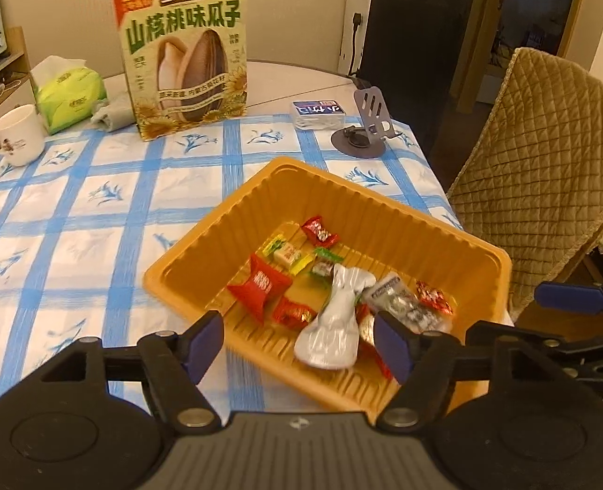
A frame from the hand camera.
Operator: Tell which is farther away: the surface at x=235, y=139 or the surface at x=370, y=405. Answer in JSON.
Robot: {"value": "surface at x=235, y=139"}
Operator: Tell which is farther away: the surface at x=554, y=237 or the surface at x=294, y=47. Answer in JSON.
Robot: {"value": "surface at x=294, y=47"}
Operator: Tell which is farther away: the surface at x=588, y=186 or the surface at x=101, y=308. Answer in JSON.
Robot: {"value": "surface at x=588, y=186"}
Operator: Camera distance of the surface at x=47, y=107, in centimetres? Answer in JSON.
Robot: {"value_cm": 48.0}
